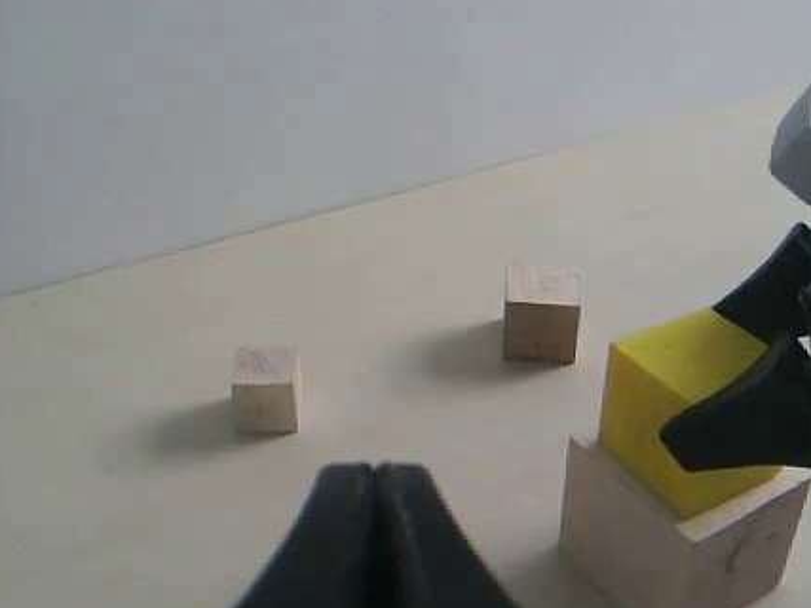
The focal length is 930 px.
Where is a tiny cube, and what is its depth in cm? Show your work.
Location: (542, 293)
Opposite edges: (539, 360), (544, 269)
Apparent size = sqrt((544 - 539)**2 + (360 - 269)**2) = 91 px
Actual size ~ 6.3 cm
Depth = focal length * actual size / apparent size = 930 * 6.3 / 91 = 64.4 cm
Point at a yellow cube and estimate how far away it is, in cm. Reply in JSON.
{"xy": [669, 365], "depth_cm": 41.4}
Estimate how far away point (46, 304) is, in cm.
71.9
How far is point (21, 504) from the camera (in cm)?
54.8
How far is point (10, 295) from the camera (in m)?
0.73
